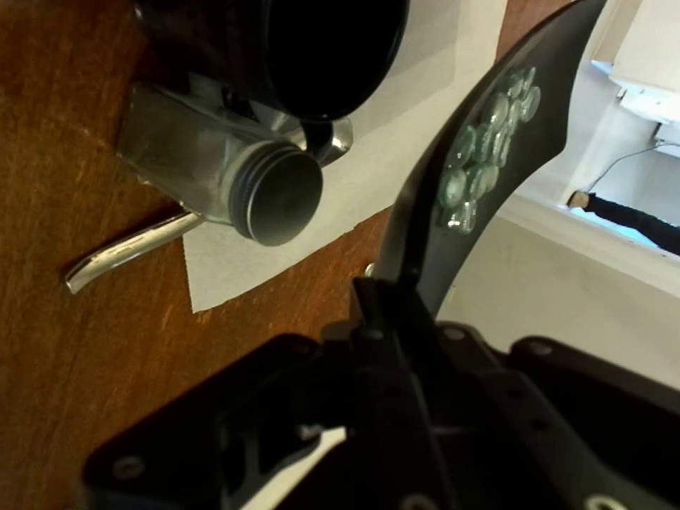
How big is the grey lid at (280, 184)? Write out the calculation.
Real span: about 4.0 cm
Edge pixels: (249, 237), (301, 150)
Apparent span = sqrt((301 - 249)^2 + (237 - 150)^2) = 101 px
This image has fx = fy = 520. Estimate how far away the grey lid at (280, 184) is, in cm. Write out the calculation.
Distance = focal length * real span / apparent span = 520 * 4.0 / 101 = 20.6 cm
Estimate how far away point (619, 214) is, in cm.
302.5
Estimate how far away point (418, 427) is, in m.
0.09
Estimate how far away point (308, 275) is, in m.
0.43
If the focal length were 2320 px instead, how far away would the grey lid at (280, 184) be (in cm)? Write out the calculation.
Distance = focal length * real span / apparent span = 2320 * 4.0 / 101 = 91.9 cm
